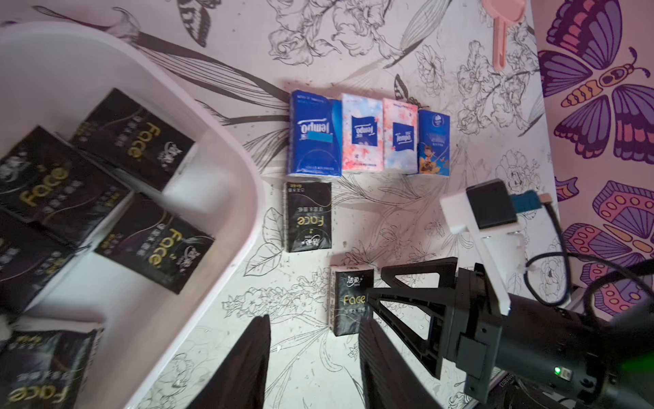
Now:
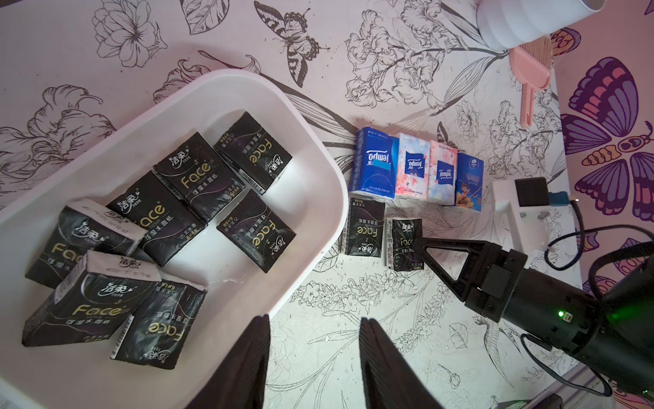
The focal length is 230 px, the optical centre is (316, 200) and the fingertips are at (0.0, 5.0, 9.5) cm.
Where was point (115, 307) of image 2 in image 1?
out of view
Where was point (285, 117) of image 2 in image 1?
[162, 92]
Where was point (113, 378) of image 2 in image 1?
out of view
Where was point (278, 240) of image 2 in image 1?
[188, 252]
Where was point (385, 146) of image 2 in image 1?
[323, 112]
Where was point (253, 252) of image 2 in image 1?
[155, 272]
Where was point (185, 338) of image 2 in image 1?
[74, 394]
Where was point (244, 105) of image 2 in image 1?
[108, 80]
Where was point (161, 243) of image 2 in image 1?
[7, 286]
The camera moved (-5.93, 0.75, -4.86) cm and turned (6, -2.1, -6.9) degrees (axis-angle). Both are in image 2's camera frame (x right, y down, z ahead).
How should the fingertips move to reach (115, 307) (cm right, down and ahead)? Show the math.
In image 1: out of view, so can't triangulate
Depth by eye: about 16.3 cm
Right of the camera: about -14.2 cm
Down from the camera: about 7.1 cm
From the fingertips = (right, down, depth) - fingertips = (-14.2, 7.1, 16.3) - (0.0, 5.0, 9.5) = (-14.2, 2.1, 6.8) cm
Between the fingers? no
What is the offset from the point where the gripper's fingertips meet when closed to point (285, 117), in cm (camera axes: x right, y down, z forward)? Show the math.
In image 1: (162, 92)
Lens distortion: small
Without the rotation = (162, 92) rotated by (-6, 2.1, 6.9) degrees = (192, 106)
Shift in x = 192 - 285 = -93 px
Pixels from centre = 192 - 316 = -124 px
Depth = (focal length * move right - pixels from centre * move ahead) / shift = (230 * (-5.93) - (-124) * (-4.86)) / (-93) = (-1363.9 - 602.64) / (-93) = -1966.54 / (-93) = 21.1 cm
Right of the camera: about -2.8 cm
Down from the camera: about -7.2 cm
From the fingertips = (right, down, depth) - fingertips = (-2.8, -7.2, 21.1) - (0.0, 5.0, 9.5) = (-2.8, -12.2, 11.6) cm
Between the fingers? no
